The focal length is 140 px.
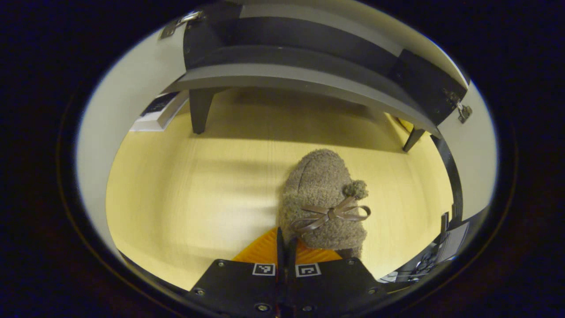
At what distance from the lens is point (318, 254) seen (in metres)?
0.083

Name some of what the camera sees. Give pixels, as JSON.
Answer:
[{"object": "grey shoe cabinet", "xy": [283, 79]}, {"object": "thin leather bow", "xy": [331, 213]}]

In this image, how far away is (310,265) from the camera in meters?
0.065

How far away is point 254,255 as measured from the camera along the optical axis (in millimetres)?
81
